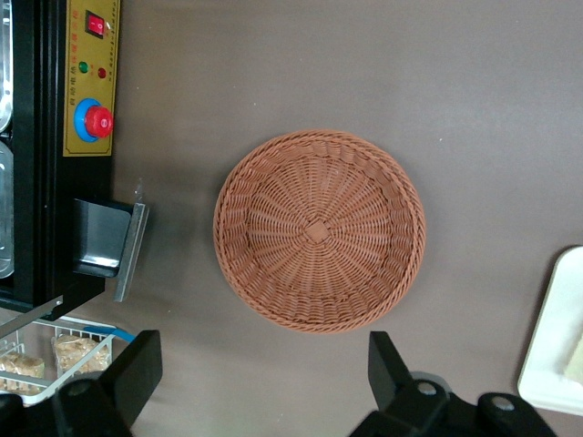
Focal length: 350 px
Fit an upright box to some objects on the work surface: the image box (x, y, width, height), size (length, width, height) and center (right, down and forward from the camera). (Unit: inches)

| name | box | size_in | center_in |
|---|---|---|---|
| round wicker basket | [214, 130, 211, 203] | [11.1, 11.1, 2.3] | [1.5, 0.8, 20.2] |

